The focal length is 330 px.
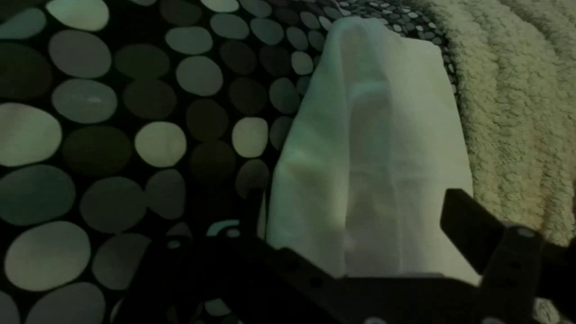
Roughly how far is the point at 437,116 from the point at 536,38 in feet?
0.921

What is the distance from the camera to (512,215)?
0.334 meters

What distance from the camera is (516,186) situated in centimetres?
34.2

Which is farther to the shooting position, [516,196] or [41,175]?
[516,196]

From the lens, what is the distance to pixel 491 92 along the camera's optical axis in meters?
0.383

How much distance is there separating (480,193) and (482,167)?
1.12 inches

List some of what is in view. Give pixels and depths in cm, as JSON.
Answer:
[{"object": "white pillowcase", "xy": [369, 153], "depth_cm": 24.1}, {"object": "cream knit blanket", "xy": [522, 90], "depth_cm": 38.2}, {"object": "bed", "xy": [109, 127], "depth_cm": 17.4}]

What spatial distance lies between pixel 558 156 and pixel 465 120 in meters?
0.126

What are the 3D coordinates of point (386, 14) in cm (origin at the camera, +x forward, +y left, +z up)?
(40.1, -11.6, 18.1)

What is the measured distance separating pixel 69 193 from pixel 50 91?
0.052 m

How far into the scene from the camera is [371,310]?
7.2cm

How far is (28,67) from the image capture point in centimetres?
16.0

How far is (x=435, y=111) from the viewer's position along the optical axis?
334mm

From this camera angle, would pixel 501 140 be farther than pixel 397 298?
Yes

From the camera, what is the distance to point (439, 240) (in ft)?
0.982

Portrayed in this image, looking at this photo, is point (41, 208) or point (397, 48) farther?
point (397, 48)

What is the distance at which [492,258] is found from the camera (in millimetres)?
94

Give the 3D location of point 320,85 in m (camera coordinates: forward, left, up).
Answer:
(0.235, -0.021, 0.055)
